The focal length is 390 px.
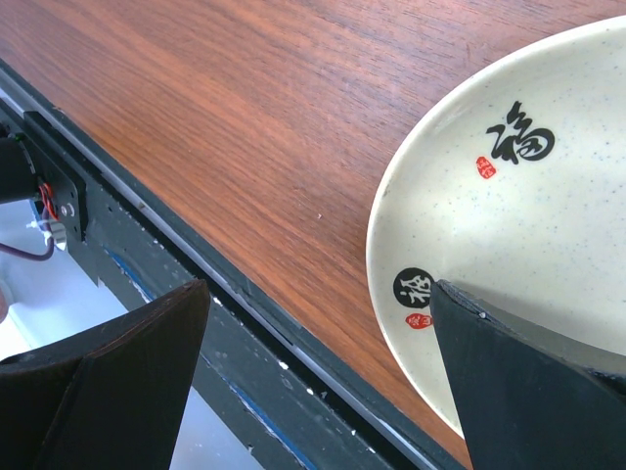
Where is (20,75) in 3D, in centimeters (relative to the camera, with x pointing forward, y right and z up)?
(37.9, -30.0, 16.4)

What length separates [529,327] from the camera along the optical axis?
0.309ft

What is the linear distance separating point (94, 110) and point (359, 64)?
0.248m

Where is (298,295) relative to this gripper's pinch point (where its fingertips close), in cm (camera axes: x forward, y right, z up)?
(6.6, -1.1, -1.2)

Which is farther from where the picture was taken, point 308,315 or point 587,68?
point 308,315

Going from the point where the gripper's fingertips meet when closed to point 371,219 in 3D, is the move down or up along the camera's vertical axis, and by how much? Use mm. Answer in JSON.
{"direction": "up", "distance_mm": 26}

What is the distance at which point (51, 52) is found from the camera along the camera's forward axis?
316 mm

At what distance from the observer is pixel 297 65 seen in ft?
0.550

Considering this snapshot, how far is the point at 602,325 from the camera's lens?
4.80 inches

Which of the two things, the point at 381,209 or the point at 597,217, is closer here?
the point at 597,217

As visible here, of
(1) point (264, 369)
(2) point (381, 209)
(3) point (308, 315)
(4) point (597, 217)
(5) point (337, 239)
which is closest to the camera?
(4) point (597, 217)

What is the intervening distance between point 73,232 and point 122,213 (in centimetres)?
10.7

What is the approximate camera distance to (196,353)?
0.135 m

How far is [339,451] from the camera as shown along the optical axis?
9.19 inches

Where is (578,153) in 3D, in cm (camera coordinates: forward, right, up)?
(11.1, 7.5, 2.6)

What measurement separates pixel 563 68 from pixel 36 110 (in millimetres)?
456

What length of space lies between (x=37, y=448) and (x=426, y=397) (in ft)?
0.437

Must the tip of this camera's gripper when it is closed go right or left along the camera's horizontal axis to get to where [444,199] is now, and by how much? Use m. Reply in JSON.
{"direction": "right", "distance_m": 0.046}

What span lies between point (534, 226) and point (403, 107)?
0.063m

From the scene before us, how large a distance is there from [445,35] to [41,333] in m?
0.777

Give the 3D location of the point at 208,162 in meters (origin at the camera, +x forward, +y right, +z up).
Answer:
(0.229, -0.067, 0.047)

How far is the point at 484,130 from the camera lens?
0.399 ft

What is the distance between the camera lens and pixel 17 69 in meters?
0.375

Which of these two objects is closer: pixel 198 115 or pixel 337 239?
pixel 337 239

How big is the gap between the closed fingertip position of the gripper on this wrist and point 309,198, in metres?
0.055

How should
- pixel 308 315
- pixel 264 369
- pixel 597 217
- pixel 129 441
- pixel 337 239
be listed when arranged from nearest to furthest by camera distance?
pixel 129 441 < pixel 597 217 < pixel 337 239 < pixel 308 315 < pixel 264 369

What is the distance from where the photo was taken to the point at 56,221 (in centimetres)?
40.9
